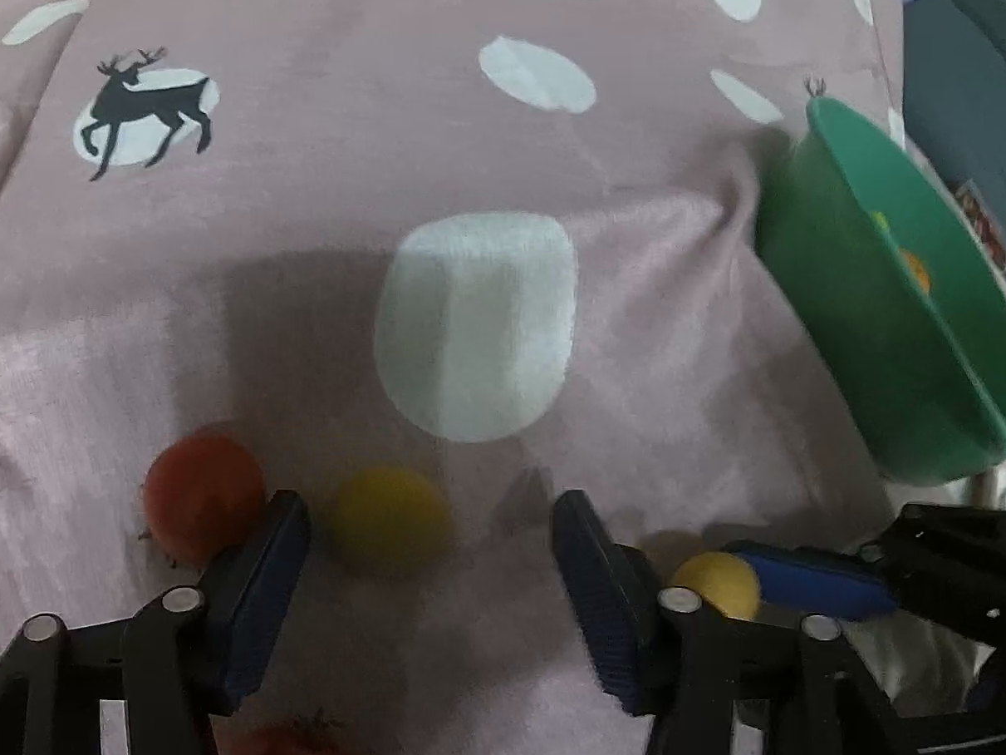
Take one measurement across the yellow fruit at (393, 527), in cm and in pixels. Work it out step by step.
Actual size ≈ 2.6 cm
Edge pixels: (355, 475), (423, 567)
Size in pixels = sqrt((423 - 355)^2 + (567 - 475)^2) = 114 px
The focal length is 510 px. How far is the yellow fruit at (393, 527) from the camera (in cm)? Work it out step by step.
Depth = focal length * actual size / size in pixels = 510 * 2.6 / 114 = 11.6 cm
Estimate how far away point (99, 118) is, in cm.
17.0
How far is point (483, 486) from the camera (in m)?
0.136
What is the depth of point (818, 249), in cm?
14.9
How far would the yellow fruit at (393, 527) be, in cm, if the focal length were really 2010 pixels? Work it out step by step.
Depth = focal length * actual size / size in pixels = 2010 * 2.6 / 114 = 45.8 cm
